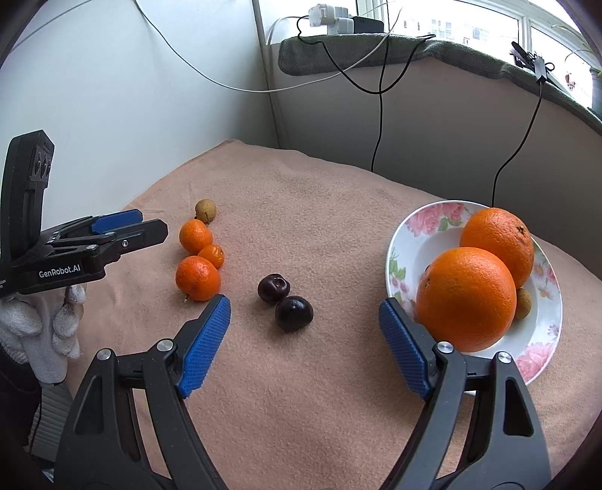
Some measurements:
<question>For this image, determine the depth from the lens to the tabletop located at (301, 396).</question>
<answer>5.0 inches.</answer>
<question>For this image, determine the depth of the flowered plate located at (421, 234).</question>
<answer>7.1 inches.</answer>
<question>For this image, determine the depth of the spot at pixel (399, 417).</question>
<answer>4.2 inches.</answer>
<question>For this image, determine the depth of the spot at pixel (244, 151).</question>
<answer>14.9 inches.</answer>
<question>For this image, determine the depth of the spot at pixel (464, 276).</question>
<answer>3.9 inches.</answer>
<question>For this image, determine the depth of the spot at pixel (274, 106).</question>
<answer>19.0 inches.</answer>
